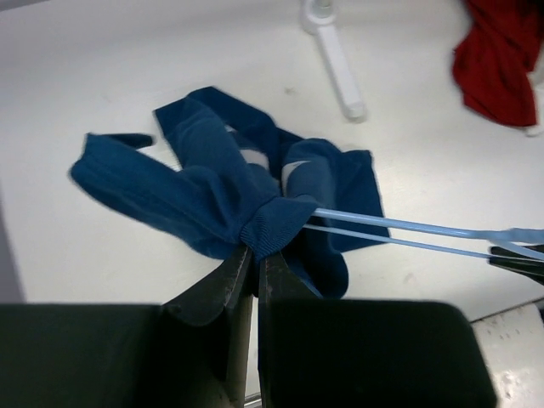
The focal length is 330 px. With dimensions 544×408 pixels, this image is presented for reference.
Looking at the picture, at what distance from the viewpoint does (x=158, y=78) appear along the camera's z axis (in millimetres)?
542

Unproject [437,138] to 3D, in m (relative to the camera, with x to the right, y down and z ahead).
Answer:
(0.281, -0.118, 0.549)

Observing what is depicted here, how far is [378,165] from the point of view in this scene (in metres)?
0.540

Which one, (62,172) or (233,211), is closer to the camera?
(233,211)

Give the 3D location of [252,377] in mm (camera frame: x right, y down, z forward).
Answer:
(-24, 253, 497)

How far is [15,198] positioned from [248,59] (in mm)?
431

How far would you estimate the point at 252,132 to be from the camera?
50.9 centimetres

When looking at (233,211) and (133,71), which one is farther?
(133,71)

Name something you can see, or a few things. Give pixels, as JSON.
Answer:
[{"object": "t-shirt", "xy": [204, 178]}]

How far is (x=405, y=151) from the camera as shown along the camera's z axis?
54.4 centimetres

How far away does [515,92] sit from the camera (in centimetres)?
54.0

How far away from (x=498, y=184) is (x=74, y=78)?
28.31 inches

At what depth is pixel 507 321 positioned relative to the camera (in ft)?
1.705

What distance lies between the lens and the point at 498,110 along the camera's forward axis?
1.795ft

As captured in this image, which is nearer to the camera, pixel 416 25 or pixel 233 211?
pixel 233 211

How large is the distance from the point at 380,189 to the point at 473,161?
0.547ft

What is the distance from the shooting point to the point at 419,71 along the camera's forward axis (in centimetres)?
56.0

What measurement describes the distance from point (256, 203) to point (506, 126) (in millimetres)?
592
